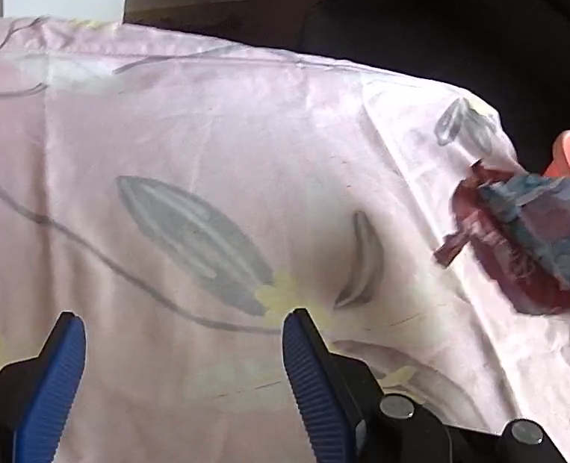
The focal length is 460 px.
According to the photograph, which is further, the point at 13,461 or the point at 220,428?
the point at 220,428

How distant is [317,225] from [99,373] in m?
0.128

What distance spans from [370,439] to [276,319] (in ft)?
0.365

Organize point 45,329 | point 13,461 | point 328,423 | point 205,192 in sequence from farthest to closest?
point 205,192
point 45,329
point 328,423
point 13,461

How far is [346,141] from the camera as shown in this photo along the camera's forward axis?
0.286 m

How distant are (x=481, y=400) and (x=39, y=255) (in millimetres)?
208

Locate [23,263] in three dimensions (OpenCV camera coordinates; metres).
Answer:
(-0.101, 0.014, 0.160)

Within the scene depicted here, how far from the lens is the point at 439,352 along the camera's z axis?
207 millimetres

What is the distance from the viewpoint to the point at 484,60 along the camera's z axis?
0.938m

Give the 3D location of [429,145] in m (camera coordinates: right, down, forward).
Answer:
(0.107, -0.060, 0.318)

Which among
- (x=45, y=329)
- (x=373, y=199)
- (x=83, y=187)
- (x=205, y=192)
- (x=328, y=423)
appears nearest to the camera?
(x=328, y=423)

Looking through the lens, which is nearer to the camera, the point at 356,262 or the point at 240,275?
the point at 240,275

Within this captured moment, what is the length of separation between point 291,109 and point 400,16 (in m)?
0.793

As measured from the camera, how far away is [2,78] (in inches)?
8.49

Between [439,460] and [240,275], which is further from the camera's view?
[240,275]

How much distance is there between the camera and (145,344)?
0.160 metres

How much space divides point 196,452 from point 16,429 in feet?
0.289

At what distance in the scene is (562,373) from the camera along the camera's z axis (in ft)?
0.735

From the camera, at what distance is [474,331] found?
0.732 feet

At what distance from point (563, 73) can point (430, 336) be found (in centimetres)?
105.0

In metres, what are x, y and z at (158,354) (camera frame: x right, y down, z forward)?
(-0.045, 0.046, 0.160)

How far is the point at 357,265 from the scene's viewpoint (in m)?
0.224

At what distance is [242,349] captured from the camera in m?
0.174
